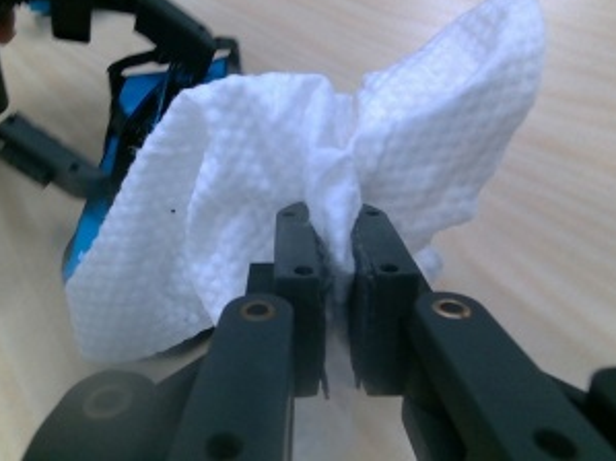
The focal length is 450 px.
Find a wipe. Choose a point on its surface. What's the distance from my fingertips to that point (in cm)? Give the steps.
Where the fingertips would meet: at (323, 239), depth: about 11.2 cm
Wipe: at (264, 140), depth: about 8.5 cm
Forward = object depth - fingertip depth = 8.5 - 11.2 = -2.7 cm
Right of the fingertips: about -1.3 cm
Down from the fingertips: about -2.0 cm
Straight-line distance = sqrt(forward^2 + right^2 + down^2) = sqrt((-2.7)^2 + (-1.3)^2 + (-2.0)^2) = 3.6 cm
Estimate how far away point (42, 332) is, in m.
0.17
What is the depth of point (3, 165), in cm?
24.5
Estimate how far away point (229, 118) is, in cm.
8.5
